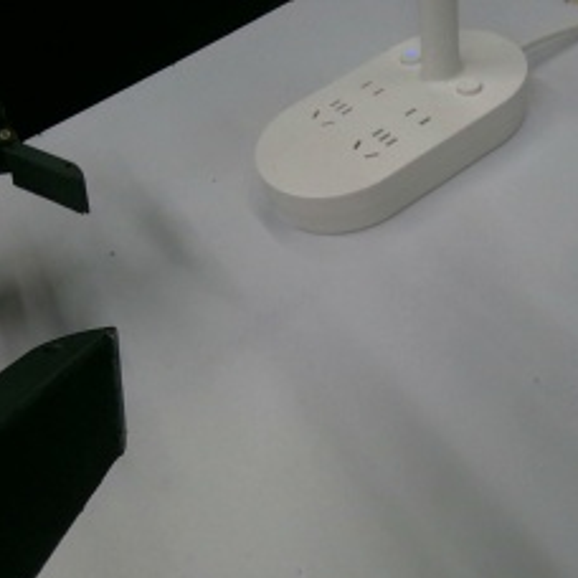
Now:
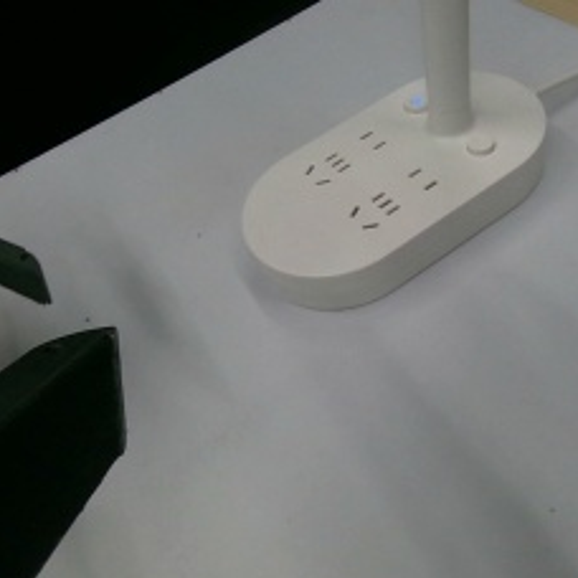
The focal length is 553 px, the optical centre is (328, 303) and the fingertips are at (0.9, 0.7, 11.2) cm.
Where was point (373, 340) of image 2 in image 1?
[374, 256]
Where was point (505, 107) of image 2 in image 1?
[491, 55]
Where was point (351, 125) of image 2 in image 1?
[352, 77]
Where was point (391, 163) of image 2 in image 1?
[389, 105]
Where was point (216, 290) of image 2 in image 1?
[230, 222]
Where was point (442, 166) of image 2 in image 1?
[434, 105]
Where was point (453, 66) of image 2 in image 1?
[444, 21]
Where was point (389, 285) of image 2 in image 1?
[387, 210]
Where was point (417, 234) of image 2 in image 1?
[413, 159]
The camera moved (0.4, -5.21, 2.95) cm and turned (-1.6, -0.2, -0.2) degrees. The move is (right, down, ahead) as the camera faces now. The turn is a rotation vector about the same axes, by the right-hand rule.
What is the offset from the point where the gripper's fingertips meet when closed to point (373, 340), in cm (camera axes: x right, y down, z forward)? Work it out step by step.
In image 1: (374, 256)
Lens distortion: small
With the camera's turn undone = (374, 256) rotated by (1.6, 0.2, 0.2) degrees = (376, 241)
Parallax in y = 241 - 340 = -99 px
Pixels from centre = 241 - 303 = -62 px
Depth = (focal length · move down - pixels from centre · move ahead) / parallax = (553 · (-5.21) - (-62) · 2.95) / (-99) = (-2881.13 - (-182.9)) / (-99) = -2698.23 / (-99) = 27.3 cm
Right of the camera = (x - centre x) · depth / focal length = (373 - 328) · 27.3 / 553 = 2.2 cm
Down from the camera = (y - centre y) · depth / focal length = (340 - 303) · 27.3 / 553 = 1.8 cm
From the fingertips = (right, down, depth) - fingertips = (2.2, 1.8, 27.3) - (0.9, 0.7, 11.2) = (1.3, 1.1, 16.1) cm
Would the fingertips close on that exact spot? no
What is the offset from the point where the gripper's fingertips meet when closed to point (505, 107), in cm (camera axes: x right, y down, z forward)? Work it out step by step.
In image 1: (491, 55)
Lens distortion: small
With the camera's turn undone = (491, 55) rotated by (1.6, 0.2, 0.2) degrees = (496, 37)
Parallax in y = 37 - 107 = -70 px
Pixels from centre = 37 - 303 = -266 px
Depth = (focal length · move down - pixels from centre · move ahead) / parallax = (553 · (-5.21) - (-266) · 2.95) / (-70) = (-2881.13 - (-784.7)) / (-70) = -2096.43 / (-70) = 29.9 cm
Right of the camera = (x - centre x) · depth / focal length = (505 - 328) · 29.9 / 553 = 9.6 cm
Down from the camera = (y - centre y) · depth / focal length = (107 - 303) · 29.9 / 553 = -10.6 cm
From the fingertips = (right, down, depth) - fingertips = (9.6, -10.6, 29.9) - (0.9, 0.7, 11.2) = (8.7, -11.3, 18.7) cm
Would the fingertips close on that exact spot? no
